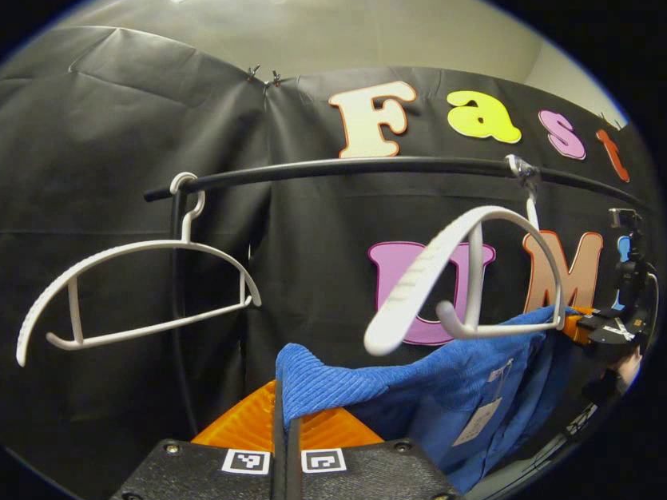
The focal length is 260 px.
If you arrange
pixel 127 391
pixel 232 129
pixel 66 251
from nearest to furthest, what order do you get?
pixel 66 251 < pixel 127 391 < pixel 232 129

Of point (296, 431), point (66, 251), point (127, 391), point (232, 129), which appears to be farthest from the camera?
point (232, 129)

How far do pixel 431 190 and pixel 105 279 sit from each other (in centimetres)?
72.3

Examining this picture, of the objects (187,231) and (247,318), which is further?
(247,318)

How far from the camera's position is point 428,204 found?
1.982 ft

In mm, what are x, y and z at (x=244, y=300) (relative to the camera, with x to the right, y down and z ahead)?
(-135, 88, 365)

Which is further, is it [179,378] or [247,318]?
[247,318]

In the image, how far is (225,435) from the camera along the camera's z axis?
6.5cm

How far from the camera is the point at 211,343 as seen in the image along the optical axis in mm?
531

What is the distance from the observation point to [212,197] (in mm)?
530

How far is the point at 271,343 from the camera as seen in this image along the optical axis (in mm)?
657

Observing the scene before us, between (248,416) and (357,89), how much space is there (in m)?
0.932

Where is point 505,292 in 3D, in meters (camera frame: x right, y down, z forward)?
(0.439, 0.110, 0.529)

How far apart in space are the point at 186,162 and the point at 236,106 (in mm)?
340

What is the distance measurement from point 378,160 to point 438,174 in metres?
0.466

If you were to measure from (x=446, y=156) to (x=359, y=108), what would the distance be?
0.303 metres

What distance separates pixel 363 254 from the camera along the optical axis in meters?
0.639

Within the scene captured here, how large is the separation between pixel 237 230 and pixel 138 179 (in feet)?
0.980

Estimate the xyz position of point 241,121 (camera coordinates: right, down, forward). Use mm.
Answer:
(-255, -447, 646)

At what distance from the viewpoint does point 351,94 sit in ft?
2.228

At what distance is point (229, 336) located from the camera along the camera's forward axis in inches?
23.47

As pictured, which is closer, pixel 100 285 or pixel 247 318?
pixel 100 285

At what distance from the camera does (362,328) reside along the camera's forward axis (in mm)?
608
